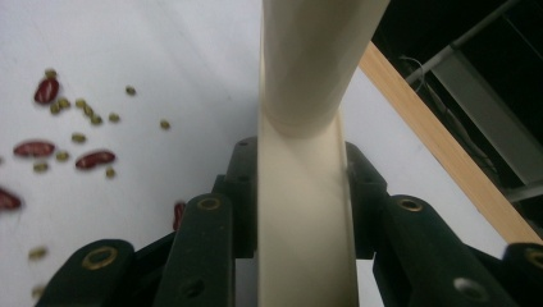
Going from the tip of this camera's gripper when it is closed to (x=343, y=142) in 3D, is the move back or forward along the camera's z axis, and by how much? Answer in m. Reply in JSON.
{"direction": "back", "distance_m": 0.019}

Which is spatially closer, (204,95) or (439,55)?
(204,95)

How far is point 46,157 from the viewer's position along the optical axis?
0.418 feet

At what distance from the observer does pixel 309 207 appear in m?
0.082

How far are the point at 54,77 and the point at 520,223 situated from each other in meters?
0.450

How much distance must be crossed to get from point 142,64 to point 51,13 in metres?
0.056

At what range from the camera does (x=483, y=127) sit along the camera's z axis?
52.15 inches

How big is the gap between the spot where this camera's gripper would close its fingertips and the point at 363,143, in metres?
0.136

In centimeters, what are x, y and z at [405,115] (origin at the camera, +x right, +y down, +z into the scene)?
(14.5, -4.0, 29.9)

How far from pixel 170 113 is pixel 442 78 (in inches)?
60.06

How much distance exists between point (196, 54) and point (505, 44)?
1.441 metres

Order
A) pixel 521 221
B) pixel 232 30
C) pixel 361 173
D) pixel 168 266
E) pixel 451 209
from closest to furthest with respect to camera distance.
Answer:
pixel 168 266 → pixel 361 173 → pixel 232 30 → pixel 451 209 → pixel 521 221

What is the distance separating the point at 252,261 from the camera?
5.46 inches

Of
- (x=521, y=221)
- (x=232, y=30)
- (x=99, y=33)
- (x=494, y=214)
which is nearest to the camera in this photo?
(x=99, y=33)

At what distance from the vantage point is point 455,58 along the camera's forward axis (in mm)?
1280

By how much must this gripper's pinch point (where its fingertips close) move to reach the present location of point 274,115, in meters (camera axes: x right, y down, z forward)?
(-0.008, -0.019, -0.018)

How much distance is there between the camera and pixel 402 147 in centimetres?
25.1

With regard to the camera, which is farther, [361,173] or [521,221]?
[521,221]

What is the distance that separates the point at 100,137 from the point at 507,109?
5.214ft

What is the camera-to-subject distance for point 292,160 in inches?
3.52

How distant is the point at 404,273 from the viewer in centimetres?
6.1

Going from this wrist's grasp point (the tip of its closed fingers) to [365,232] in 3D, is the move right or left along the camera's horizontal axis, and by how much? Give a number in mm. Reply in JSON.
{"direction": "right", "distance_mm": 19}

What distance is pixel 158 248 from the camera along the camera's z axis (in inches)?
2.66

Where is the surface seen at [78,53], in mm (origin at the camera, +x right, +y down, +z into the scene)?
(-110, -57, 158)

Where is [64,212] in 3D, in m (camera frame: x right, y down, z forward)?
(-0.091, 0.026, 0.121)

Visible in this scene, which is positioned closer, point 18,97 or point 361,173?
point 361,173

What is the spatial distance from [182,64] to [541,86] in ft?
4.931
